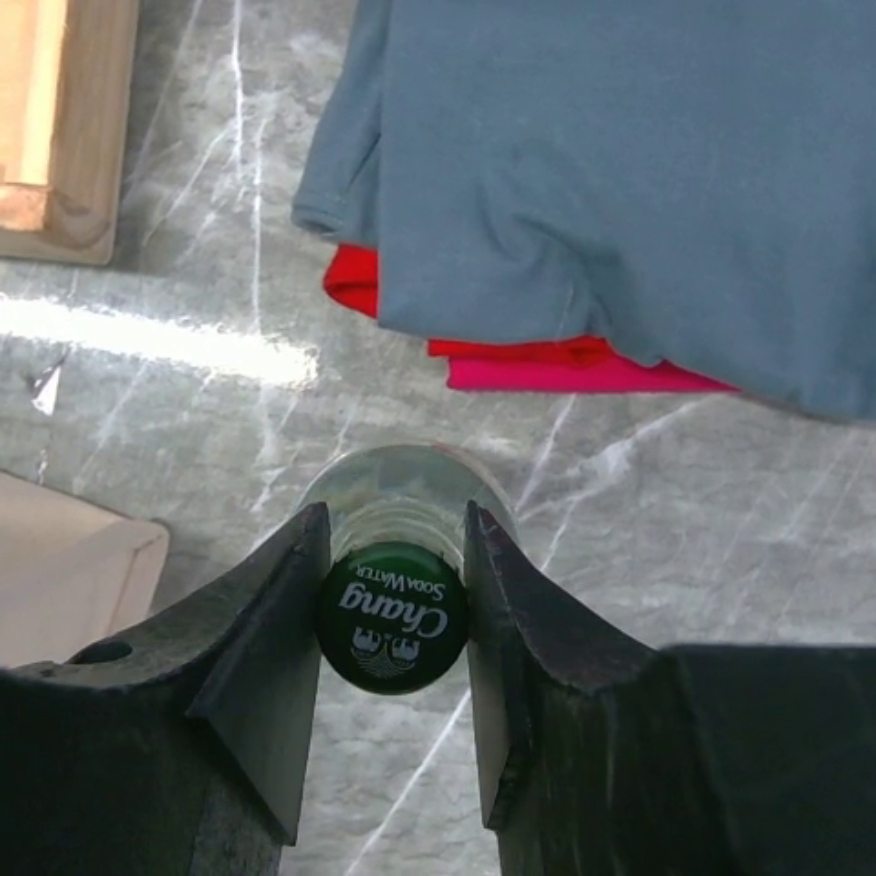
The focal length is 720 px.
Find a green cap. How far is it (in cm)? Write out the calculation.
Pixel: (393, 603)
Endpoints: (318, 618), (468, 618)
Span in pixels = 468 - 318 = 150 px
Physical span ≈ 1.8 cm
Depth = focal length · physical span / span in pixels = 720 · 1.8 / 150 = 8.6 cm
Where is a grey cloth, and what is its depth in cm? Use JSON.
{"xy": [738, 190], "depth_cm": 23.2}
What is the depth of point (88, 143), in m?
0.255
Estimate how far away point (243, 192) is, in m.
0.289
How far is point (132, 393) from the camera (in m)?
0.292
